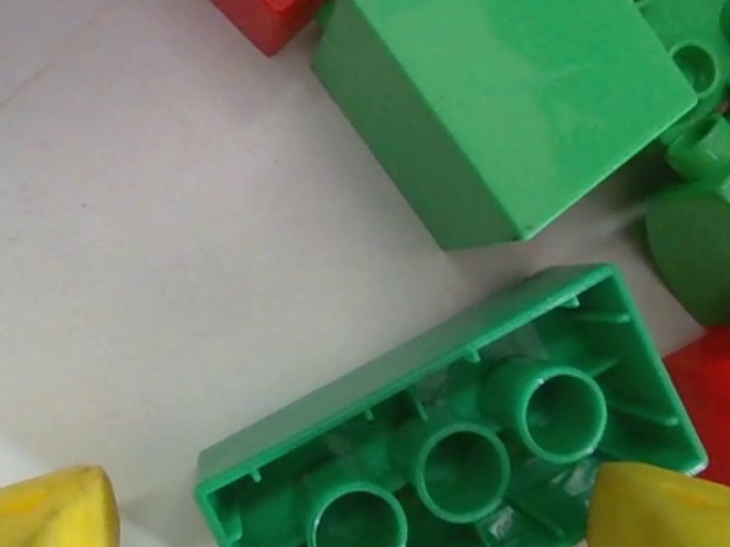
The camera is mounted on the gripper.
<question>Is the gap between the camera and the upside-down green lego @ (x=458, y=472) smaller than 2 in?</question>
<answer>no</answer>
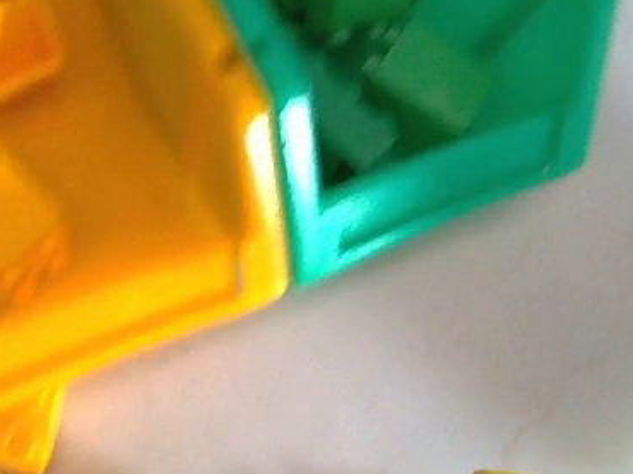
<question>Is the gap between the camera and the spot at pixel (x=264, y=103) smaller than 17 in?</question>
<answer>yes</answer>
